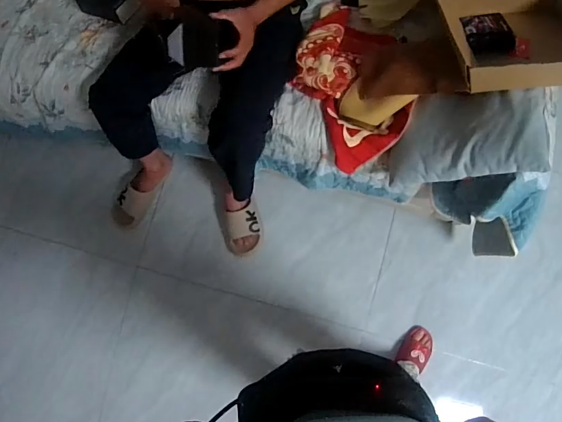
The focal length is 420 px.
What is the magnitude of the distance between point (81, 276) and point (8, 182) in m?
0.559

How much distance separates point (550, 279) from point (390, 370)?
120.0 cm

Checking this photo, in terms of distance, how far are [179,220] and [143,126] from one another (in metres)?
0.394

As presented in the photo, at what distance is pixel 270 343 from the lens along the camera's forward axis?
4.389 feet

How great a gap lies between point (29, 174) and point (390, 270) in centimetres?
140.7

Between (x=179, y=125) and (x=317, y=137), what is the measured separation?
1.274 ft

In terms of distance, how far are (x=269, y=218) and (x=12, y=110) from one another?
982mm

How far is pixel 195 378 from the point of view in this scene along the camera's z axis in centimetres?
132.2

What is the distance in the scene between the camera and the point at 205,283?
1383 mm

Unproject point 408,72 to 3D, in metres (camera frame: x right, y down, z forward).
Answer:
(0.305, -0.341, 0.951)

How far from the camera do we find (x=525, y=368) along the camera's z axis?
125.5 cm

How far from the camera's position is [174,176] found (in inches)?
56.58

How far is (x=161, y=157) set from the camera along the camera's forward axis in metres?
1.353

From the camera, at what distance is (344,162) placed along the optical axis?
41.10 inches

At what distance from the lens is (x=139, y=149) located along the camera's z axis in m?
1.214

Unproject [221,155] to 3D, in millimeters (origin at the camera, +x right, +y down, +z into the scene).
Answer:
(-152, -145, 1077)

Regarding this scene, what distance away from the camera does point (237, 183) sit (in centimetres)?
114.8

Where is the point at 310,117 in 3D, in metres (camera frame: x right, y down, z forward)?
(0.074, -0.235, 1.045)
